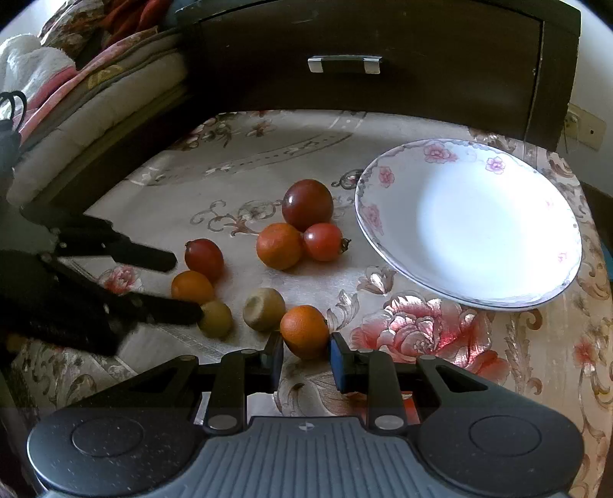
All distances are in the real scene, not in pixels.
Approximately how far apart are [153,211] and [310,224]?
0.629 feet

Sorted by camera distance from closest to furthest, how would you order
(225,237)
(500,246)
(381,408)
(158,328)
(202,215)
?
(381,408) < (500,246) < (158,328) < (225,237) < (202,215)

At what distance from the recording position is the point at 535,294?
0.407 feet

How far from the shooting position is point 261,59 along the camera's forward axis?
299 mm

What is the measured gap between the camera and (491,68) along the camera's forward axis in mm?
190

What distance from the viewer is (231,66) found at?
0.324m

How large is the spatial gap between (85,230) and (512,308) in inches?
10.14

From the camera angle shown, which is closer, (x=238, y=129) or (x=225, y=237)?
(x=225, y=237)

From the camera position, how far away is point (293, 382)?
15.3 cm

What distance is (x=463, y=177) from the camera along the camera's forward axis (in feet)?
0.695

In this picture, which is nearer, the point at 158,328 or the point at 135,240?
the point at 158,328

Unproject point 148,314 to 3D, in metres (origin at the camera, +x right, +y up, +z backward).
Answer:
(-0.083, -0.023, -0.129)

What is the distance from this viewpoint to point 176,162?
337 mm

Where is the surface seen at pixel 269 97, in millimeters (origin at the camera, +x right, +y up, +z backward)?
(-54, 243, -344)

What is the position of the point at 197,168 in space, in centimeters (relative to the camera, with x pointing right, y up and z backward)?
(-13.7, 12.5, -31.6)

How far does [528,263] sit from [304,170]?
0.220 meters

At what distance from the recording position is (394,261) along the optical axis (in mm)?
151

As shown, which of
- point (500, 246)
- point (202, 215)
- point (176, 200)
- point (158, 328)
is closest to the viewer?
point (500, 246)

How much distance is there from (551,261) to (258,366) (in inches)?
7.63

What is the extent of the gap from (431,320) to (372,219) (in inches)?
2.96

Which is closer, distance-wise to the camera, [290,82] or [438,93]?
[438,93]

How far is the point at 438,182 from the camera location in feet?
0.709

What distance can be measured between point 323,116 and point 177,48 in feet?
0.939
